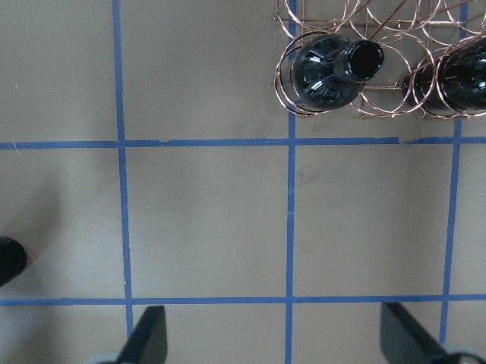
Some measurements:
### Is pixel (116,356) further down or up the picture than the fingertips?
down

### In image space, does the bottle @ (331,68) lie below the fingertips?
no

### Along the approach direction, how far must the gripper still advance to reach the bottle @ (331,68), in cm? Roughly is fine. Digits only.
17

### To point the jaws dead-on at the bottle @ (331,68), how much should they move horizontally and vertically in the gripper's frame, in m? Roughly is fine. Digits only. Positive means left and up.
[-0.06, 0.14]

